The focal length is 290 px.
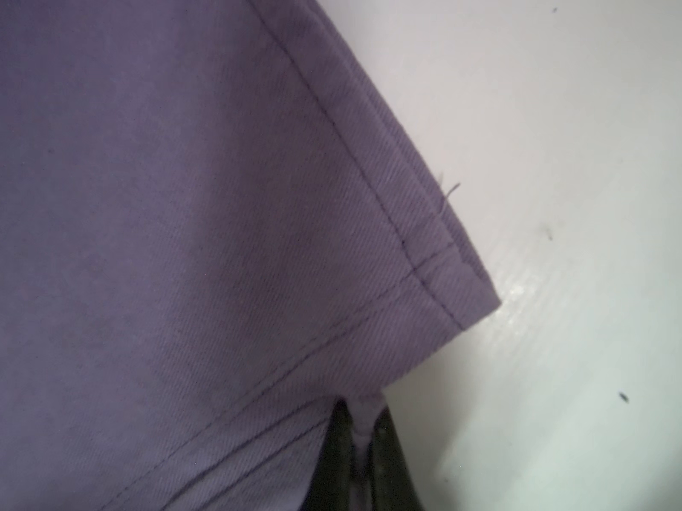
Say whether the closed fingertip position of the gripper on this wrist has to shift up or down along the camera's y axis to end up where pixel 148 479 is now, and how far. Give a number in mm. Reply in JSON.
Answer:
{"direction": "down", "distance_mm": 23}

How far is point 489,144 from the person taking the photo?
0.264 ft

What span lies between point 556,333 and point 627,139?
54mm

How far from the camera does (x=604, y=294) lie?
3.06 inches

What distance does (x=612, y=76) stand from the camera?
0.237 ft

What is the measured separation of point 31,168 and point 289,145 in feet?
0.304

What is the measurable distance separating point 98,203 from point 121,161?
1.6cm

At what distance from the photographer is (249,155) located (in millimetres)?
91

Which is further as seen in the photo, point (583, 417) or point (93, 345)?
point (93, 345)

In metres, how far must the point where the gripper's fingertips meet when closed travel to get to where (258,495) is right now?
0.041

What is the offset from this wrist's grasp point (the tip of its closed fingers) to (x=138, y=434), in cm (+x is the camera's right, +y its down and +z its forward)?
(-7.6, 0.8, 0.9)

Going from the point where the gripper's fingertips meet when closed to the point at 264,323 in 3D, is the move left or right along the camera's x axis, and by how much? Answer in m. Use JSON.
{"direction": "left", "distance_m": 0.031}

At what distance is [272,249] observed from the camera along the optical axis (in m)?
0.091

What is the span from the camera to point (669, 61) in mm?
69

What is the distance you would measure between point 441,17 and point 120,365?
0.146 metres

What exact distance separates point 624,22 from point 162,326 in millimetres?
159

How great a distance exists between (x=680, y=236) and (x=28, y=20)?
20.8 cm

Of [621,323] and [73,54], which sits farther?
[73,54]

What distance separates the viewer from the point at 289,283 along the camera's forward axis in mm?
91

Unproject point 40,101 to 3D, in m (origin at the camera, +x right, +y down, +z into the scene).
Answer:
(-0.101, -0.049, 0.103)

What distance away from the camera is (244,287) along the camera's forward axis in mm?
93

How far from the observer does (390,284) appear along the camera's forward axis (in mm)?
83

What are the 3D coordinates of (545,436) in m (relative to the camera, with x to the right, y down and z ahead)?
(0.064, 0.052, 0.085)

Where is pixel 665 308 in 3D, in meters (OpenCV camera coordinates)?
(0.092, 0.014, 0.075)
